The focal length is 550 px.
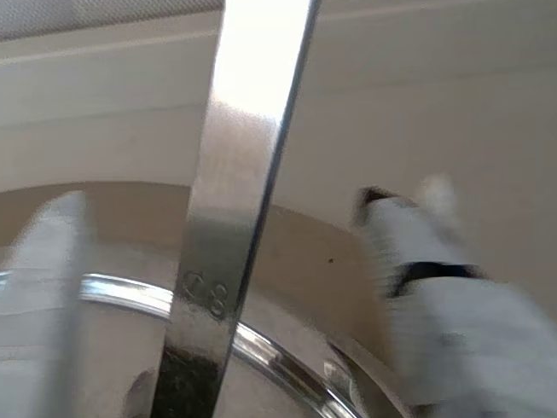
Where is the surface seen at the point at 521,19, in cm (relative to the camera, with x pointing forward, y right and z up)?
(20.3, 8.0, 6.4)

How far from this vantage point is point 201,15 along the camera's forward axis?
20.8 centimetres

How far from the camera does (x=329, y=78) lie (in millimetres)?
208

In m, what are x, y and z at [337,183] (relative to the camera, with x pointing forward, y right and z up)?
(0.194, 0.019, 0.008)

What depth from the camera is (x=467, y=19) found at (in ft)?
0.660

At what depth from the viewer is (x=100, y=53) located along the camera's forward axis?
19.9 cm

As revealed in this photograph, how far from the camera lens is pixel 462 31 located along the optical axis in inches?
8.01

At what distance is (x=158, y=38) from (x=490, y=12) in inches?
4.47

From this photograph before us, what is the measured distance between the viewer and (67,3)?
205 millimetres

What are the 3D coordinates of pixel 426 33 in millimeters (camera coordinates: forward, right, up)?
(203, 50, 60)

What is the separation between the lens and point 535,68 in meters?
0.210

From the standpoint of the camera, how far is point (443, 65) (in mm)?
209

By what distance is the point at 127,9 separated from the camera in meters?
0.209
